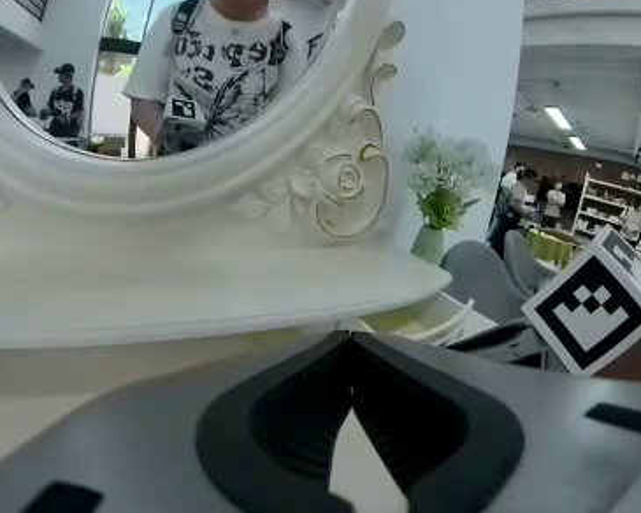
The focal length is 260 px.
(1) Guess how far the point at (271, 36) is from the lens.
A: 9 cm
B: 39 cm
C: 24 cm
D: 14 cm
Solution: C: 24 cm
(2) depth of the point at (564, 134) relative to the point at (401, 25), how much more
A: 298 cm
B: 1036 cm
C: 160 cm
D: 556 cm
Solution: A: 298 cm
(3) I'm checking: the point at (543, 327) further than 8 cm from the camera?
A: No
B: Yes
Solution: B: Yes
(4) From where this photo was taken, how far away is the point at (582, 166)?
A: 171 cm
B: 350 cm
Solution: B: 350 cm
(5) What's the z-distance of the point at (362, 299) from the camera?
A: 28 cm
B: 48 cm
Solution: A: 28 cm
